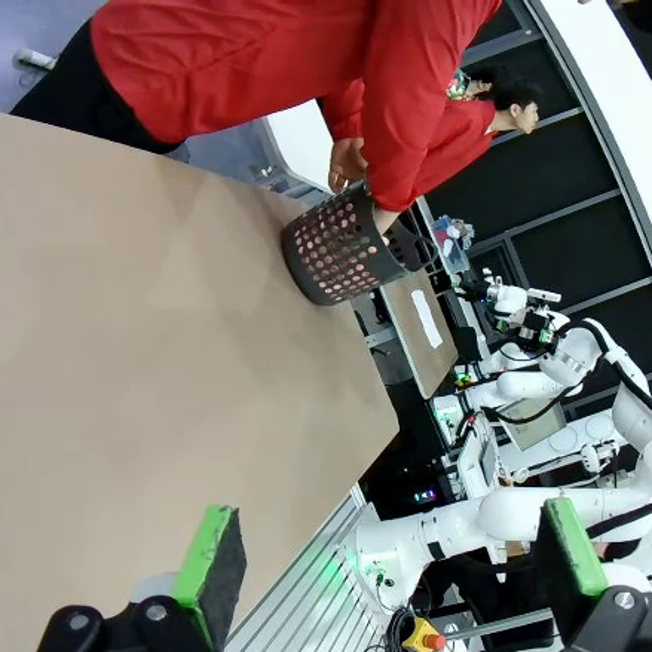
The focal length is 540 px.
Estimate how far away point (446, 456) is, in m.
2.21
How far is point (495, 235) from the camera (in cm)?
478.4
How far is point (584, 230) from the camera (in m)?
4.60
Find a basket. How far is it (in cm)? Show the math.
Pixel: (339, 253)
Opposite edges: (319, 205), (368, 289)
Span in pixels = √((368 - 319)² + (289 - 205)²) = 97 px
Real span ≈ 18.3 cm
Distance from the camera = focal length × real span / span in pixels = 540 × 18.3 / 97 = 101.9 cm
